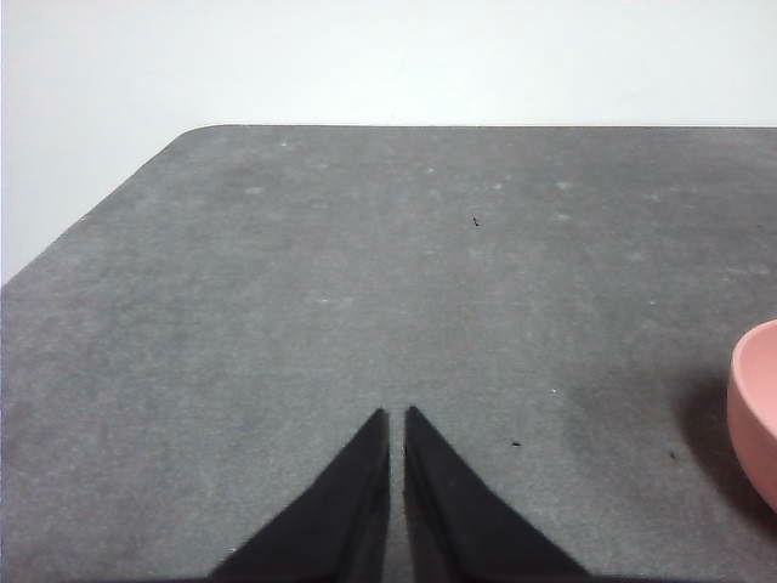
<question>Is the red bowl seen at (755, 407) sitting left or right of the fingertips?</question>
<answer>right</answer>
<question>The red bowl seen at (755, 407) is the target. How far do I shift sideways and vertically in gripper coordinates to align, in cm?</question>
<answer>right by 13.5; down by 4.4</answer>
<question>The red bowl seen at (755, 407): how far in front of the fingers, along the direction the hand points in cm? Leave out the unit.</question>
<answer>7.7</answer>
